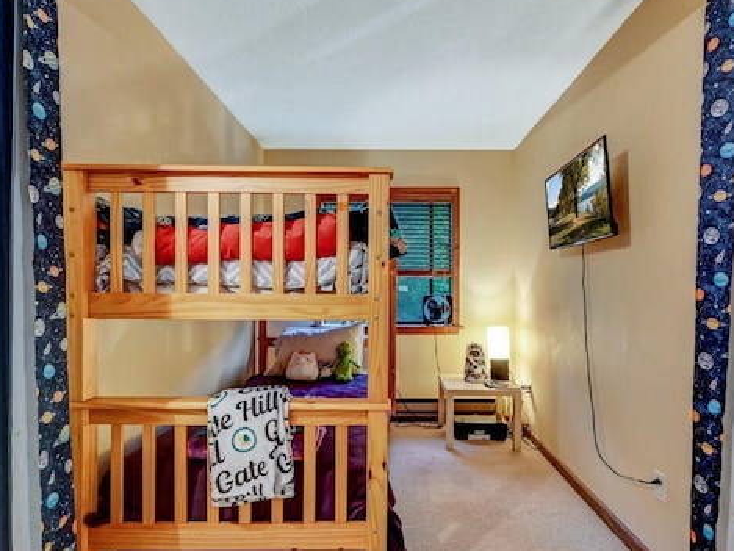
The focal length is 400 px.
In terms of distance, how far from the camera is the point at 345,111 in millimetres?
2880

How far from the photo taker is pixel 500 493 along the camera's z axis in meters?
2.20

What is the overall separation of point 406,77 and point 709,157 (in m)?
1.71

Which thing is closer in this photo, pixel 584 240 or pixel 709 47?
pixel 709 47

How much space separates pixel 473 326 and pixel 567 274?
4.00 feet

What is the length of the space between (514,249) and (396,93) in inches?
68.2

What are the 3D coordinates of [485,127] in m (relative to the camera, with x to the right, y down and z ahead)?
(0.93, -1.14, 3.12)

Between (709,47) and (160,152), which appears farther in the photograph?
(160,152)

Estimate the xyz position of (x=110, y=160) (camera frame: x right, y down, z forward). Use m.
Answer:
(-1.05, -0.47, 1.70)

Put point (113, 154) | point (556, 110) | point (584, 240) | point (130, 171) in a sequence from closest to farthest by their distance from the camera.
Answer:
point (130, 171) < point (113, 154) < point (584, 240) < point (556, 110)

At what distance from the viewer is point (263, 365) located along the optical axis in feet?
11.1

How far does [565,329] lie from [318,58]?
2.16 meters

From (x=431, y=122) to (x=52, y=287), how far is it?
262cm

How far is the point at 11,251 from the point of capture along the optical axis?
1065mm

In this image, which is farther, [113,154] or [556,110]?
[556,110]

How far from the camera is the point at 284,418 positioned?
1.34 m

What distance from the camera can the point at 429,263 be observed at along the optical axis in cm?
368

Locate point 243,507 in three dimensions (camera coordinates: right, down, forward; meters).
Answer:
(-0.42, 0.80, 1.34)

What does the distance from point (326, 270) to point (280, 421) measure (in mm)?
540

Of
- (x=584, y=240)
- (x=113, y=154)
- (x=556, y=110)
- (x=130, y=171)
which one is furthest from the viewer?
(x=556, y=110)

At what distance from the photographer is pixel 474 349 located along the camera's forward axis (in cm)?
320

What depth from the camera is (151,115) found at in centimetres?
204

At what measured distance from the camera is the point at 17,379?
42.4 inches
